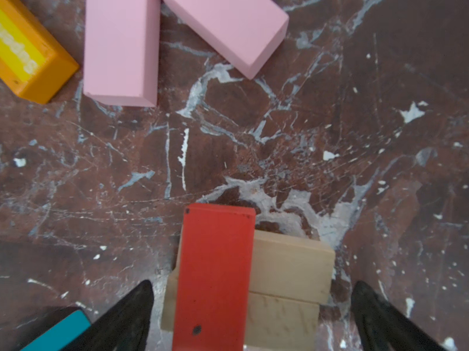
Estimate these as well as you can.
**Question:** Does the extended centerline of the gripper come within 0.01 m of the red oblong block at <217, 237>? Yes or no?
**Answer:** No

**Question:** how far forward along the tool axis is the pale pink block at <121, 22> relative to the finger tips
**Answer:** Roughly 0.054 m.

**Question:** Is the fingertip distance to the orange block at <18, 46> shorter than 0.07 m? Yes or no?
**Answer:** No

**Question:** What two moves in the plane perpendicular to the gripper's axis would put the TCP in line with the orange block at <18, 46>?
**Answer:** The in-plane displacement from the gripper axis to the orange block at <18, 46> amounts to 0.110 m left and 0.097 m up.

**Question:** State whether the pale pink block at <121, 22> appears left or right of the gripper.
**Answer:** I'm going with left.

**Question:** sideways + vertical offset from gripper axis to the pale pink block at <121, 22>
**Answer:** It's 0.059 m left and 0.106 m up in the gripper's frame.

